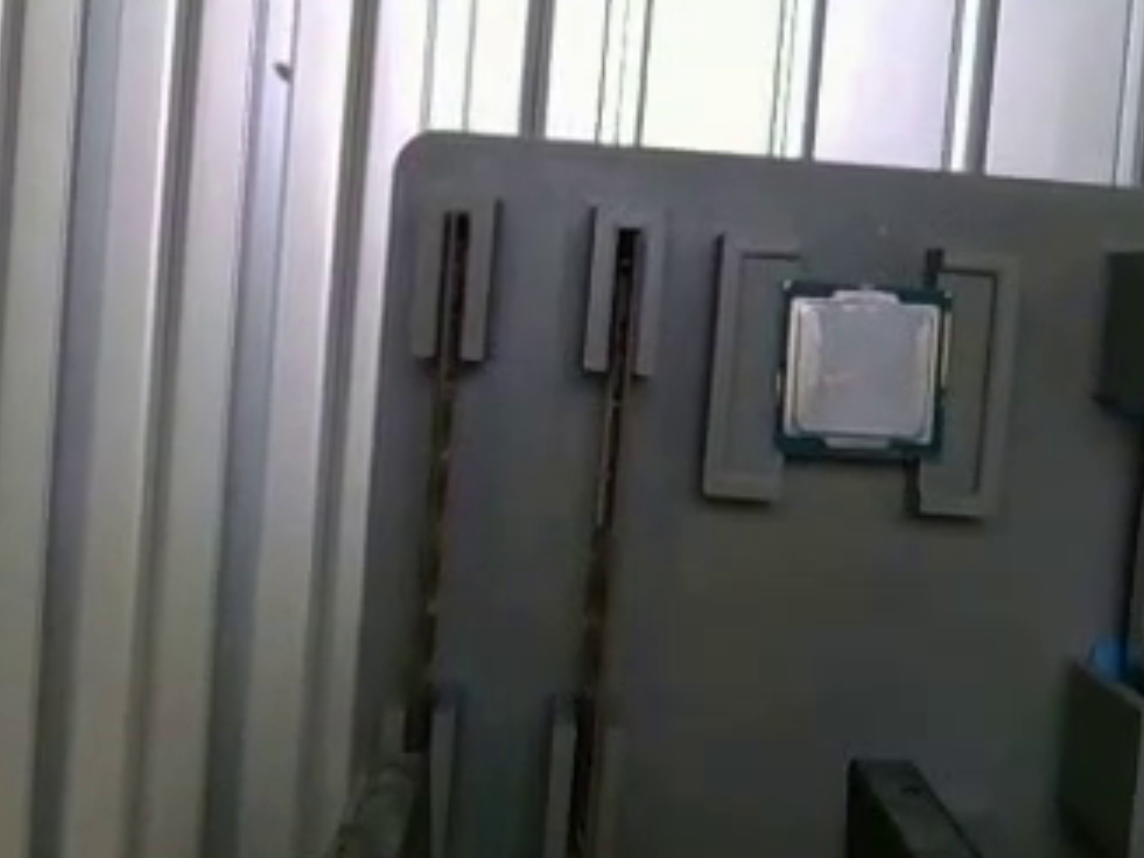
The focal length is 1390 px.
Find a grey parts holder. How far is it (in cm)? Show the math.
Location: (816, 667)
Endpoints: (369, 561), (1123, 621)
Span in pixels = √((1123 − 369)² + (621 − 561)²) = 756 px
Physical span ≈ 16.9 cm
Depth = focal length × physical span / span in pixels = 1390 × 16.9 / 756 = 31.1 cm
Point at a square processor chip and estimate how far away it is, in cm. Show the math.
Location: (851, 372)
Endpoints: (858, 456), (866, 288)
Span in pixels = √((866 − 858)² + (456 − 288)²) = 168 px
Physical span ≈ 3.6 cm
Depth = focal length × physical span / span in pixels = 1390 × 3.6 / 168 = 29.8 cm
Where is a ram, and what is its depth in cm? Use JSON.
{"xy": [606, 562], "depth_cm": 30.4}
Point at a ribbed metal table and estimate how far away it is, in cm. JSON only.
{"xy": [85, 208], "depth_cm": 30.9}
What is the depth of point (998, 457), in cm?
29.9
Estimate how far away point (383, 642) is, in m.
0.308
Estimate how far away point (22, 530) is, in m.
0.312
